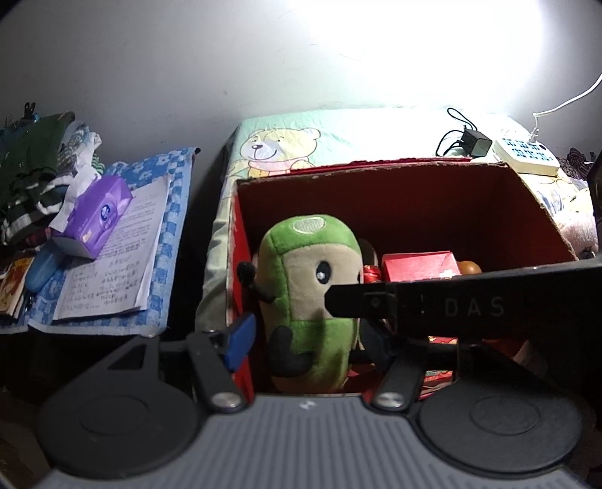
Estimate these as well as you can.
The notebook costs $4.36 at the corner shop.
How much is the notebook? It costs $4.36.
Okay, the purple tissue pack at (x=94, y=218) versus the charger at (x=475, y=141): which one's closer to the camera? purple tissue pack
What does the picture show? A gripper reaches toward a red box holding a green plush toy and other items, with a bear-print cloth behind it and papers on a blue patterned cloth to the left.
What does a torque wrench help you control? It helps you control how tightly a bolt or nut is fastened.
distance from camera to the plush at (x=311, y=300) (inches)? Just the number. 7
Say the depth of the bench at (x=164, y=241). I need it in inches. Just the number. 15
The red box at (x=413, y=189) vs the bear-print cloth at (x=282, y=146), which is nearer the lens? red box
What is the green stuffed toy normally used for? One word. Play
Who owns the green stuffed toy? The photo doesn't show who owns it, so I can't tell.
